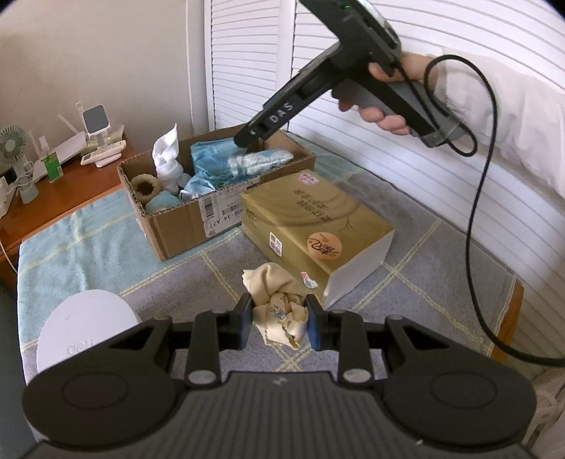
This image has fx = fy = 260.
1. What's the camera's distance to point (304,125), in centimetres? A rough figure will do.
52 centimetres
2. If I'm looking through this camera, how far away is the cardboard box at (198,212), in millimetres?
260 millimetres
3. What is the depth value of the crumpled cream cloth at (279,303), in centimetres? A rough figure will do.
14 centimetres
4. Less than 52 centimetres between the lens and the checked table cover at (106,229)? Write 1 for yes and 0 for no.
1
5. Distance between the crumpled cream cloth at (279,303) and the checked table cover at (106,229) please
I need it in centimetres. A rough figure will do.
29 centimetres
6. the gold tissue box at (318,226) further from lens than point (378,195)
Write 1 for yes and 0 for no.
0
